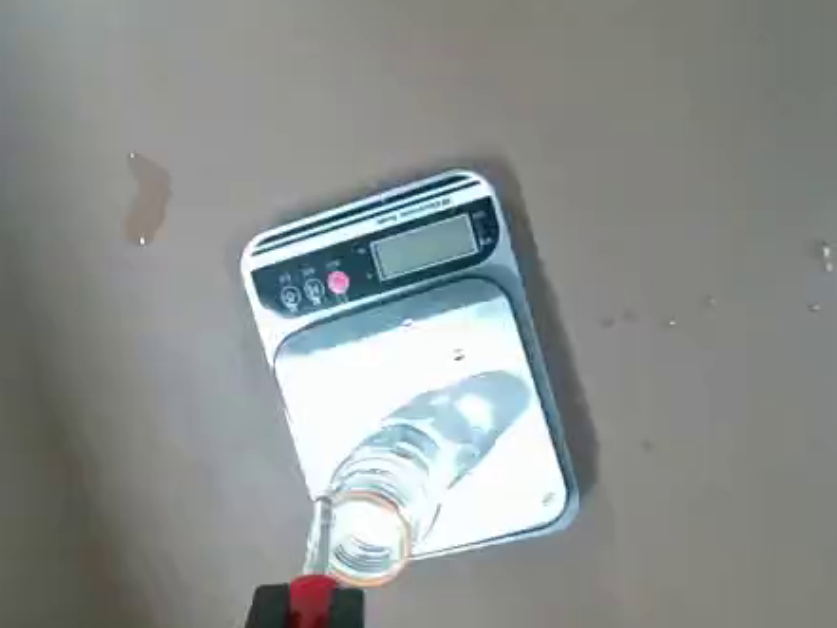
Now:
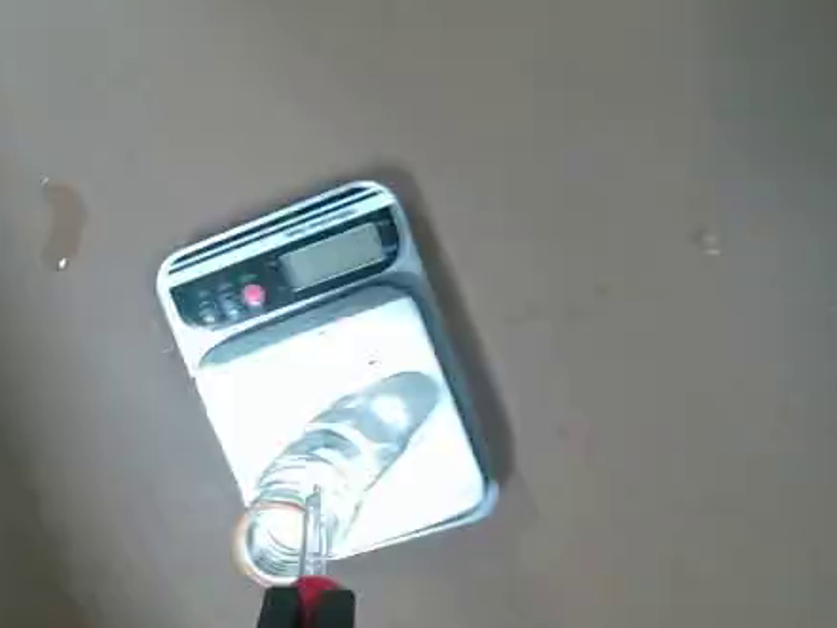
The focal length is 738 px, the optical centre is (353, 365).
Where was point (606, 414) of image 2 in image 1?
[700, 428]
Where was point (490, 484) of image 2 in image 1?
[572, 493]
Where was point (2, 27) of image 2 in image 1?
out of view
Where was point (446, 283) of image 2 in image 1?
[539, 281]
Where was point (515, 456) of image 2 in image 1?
[598, 465]
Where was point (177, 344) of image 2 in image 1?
[257, 329]
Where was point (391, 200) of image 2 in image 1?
[489, 191]
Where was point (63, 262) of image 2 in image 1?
[143, 240]
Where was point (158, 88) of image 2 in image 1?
[254, 66]
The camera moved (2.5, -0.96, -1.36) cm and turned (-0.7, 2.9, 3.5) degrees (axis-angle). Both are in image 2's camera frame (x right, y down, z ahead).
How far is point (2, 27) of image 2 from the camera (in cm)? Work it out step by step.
Match in image 1: out of view, so can't triangulate
Depth ≈ 43.0 cm
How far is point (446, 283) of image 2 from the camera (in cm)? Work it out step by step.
Match in image 1: (539, 281)
Lens distortion: small
Without the rotation = (539, 281) rotated by (0.7, -2.9, -3.5) degrees = (494, 263)
Shift in x = 494 - 446 = 48 px
Pixels from centre = 494 - 353 = 141 px
Depth = (focal length · move right - pixels from centre · move ahead) / shift = (738 · 2.5 - 141 · (-1.36)) / 48 = (1845 - (-191.76)) / 48 = 2036.76 / 48 = 42.4 cm
